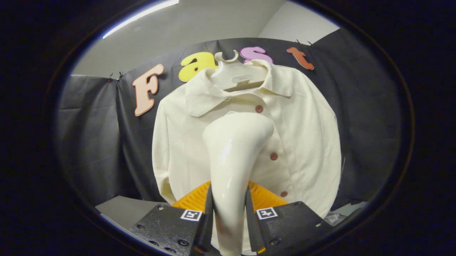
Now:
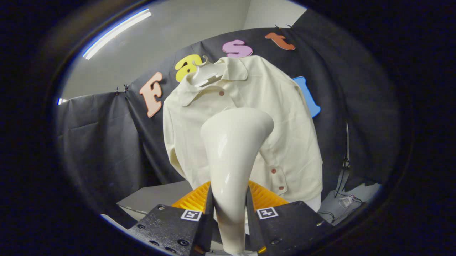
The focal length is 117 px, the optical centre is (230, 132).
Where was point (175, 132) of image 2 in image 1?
[187, 136]
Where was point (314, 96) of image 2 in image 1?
hidden
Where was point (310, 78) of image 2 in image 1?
hidden
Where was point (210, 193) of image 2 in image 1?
on the gripper
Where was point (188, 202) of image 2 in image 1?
on the gripper
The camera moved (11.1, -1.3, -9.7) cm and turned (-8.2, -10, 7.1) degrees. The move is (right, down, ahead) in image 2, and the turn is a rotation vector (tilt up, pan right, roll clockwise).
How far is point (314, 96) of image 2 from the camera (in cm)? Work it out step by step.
Same point in image 1: hidden, so can't triangulate
Estimated depth ≈ 55.0 cm
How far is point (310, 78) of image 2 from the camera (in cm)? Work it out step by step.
Same point in image 1: hidden, so can't triangulate
Estimated depth ≈ 54.5 cm
